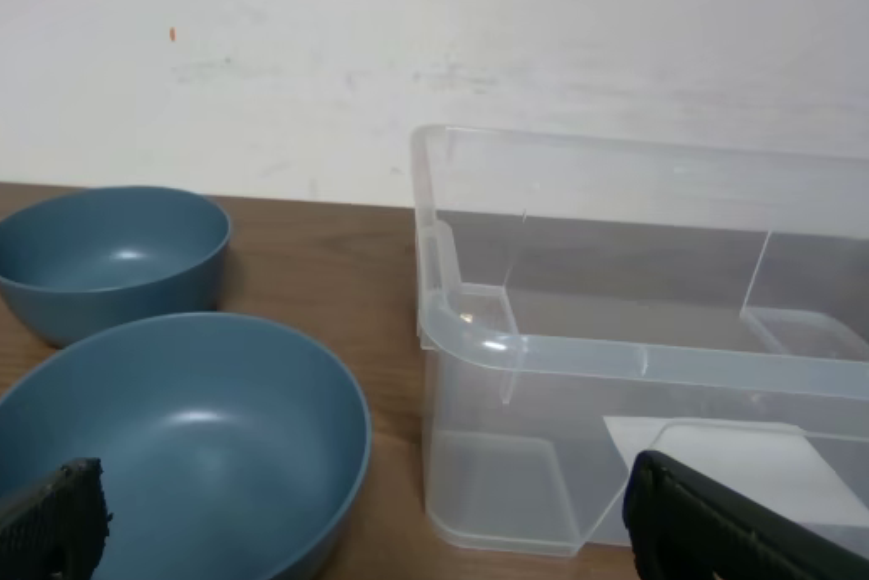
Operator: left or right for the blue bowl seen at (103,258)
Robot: Left
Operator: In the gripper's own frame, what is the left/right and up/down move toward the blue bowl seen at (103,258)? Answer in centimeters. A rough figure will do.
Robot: Left by 21 centimeters, then down by 11 centimeters
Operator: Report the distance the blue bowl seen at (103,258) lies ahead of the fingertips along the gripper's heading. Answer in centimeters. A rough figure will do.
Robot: Around 36 centimeters
